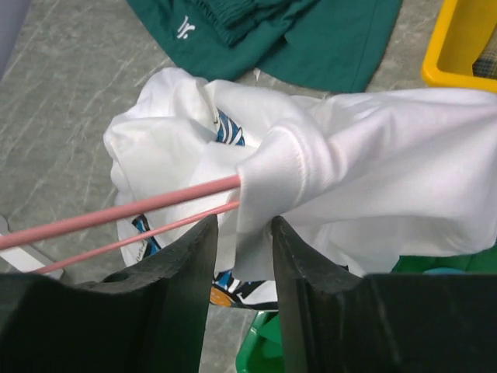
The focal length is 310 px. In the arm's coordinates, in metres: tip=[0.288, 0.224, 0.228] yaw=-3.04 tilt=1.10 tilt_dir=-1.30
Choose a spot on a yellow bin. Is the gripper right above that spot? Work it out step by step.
Yellow bin: pixel (467, 22)
Spot straight below the gripper: (312, 236)
Offset right in the image ≈ 0.176 m
Offset up in the image ≈ 0.223 m
Image right, in the arm's axes = (cos(yaw), sin(yaw)) = (cos(-3.04), sin(-3.04)) = (-0.995, -0.101)
Image up, in the arm's axes = (-sin(yaw), cos(yaw)) = (0.101, -0.995)
Move = offset right · image right + offset up · image up = 0.176 · (-0.995, -0.101) + 0.223 · (0.101, -0.995) = (-0.153, -0.240) m
Goal = tip + move = (0.288, 0.224) + (-0.153, -0.240) = (0.135, -0.016) m
Length of the move = √((-0.153)² + (-0.240)²) = 0.285 m
Lined up (within 0.02 m)? 0.285 ≥ 0.02, so no
